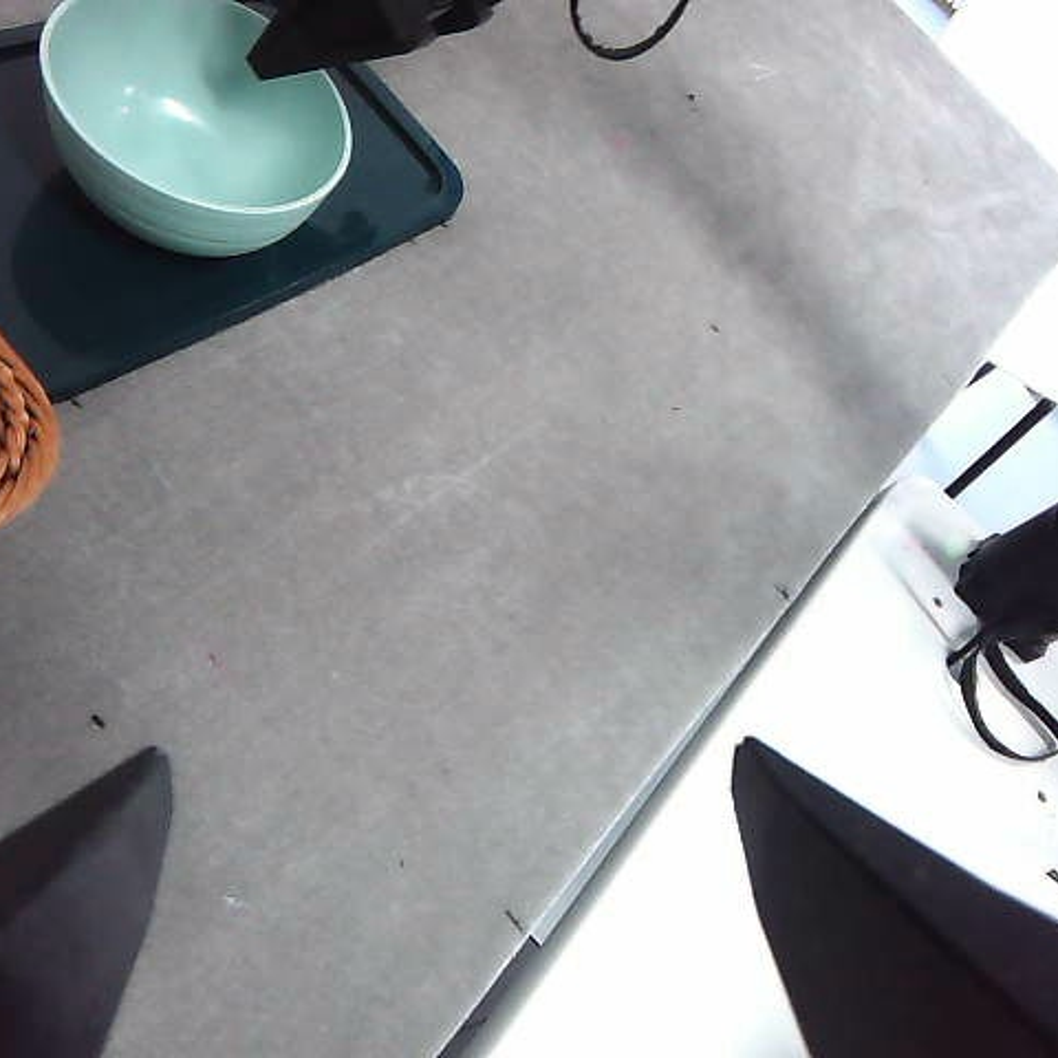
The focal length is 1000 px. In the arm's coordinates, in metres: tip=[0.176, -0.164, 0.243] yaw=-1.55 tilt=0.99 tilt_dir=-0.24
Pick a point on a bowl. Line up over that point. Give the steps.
Bowl: at (210, 159)
Going straight down, the gripper lands at: (192, 1021)
Gap right in the picture ≈ -0.043 m
Gap up in the picture ≈ 0.347 m
Picture right, in the arm's axes = (cos(yaw), sin(yaw)) = (cos(-1.55), sin(-1.55)) = (0.021, -1.000)
Picture up, in the arm's axes = (-sin(yaw), cos(yaw)) = (1.000, 0.021)
Move = gap right × picture right + gap up × picture up = -0.043 × (0.021, -1.000) + 0.347 × (1.000, 0.021) = (0.346, 0.050) m
New position = tip + move = (0.176, -0.164) + (0.346, 0.050) = (0.522, -0.114) m
Distance to move = √(0.346² + 0.050²) = 0.350 m
Already lined up (within 0.02 m)? 0.350 ≥ 0.02, so no
